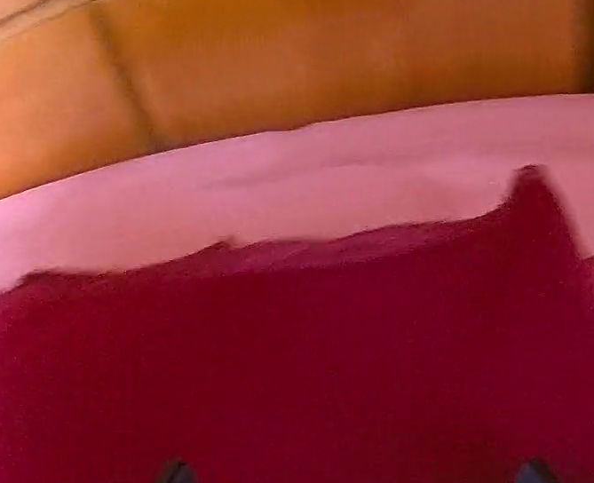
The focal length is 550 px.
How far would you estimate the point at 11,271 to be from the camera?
1.239 ft

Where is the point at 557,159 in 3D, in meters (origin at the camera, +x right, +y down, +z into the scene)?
(0.149, -0.052, 0.293)

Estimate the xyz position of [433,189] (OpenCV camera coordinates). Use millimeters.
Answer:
(77, -31, 305)

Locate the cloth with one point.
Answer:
(264, 411)

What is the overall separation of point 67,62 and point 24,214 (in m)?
0.135

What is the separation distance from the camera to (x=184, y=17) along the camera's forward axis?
38.9 cm

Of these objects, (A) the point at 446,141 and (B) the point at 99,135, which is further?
(B) the point at 99,135

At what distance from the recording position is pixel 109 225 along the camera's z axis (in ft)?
1.240

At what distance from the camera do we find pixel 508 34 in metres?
0.363

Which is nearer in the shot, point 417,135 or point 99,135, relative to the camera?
point 417,135

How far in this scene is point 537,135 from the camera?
1.058 ft

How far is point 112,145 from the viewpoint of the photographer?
47.4 cm

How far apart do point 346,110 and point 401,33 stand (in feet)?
0.254

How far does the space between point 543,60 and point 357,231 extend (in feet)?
0.710

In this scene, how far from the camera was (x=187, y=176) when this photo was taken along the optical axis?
15.50 inches

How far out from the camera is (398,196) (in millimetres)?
309

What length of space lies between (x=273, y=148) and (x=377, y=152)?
0.080m

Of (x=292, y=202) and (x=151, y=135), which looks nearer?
(x=292, y=202)
